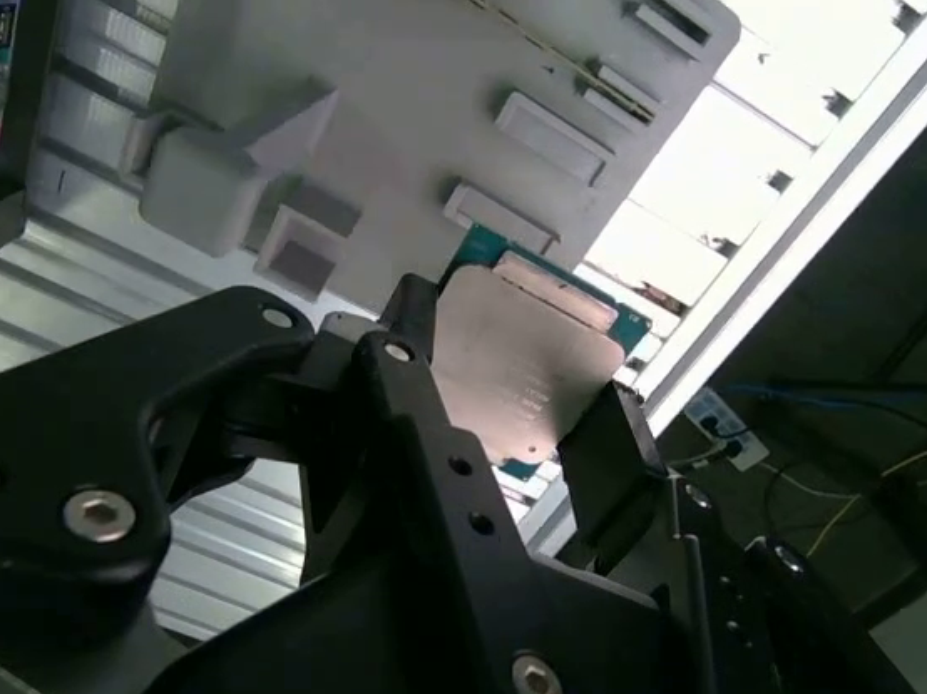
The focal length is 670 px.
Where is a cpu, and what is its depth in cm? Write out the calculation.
Pixel: (531, 370)
Endpoints: (437, 310), (587, 403)
Size in pixels = √((587 − 437)² + (403 − 310)²) = 176 px
True size ≈ 4.1 cm
Distance = focal length × true size ÷ size in pixels = 670 × 4.1 ÷ 176 = 15.6 cm
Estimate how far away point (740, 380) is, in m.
1.29
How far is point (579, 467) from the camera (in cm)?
14.9
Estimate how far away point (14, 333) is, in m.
0.38
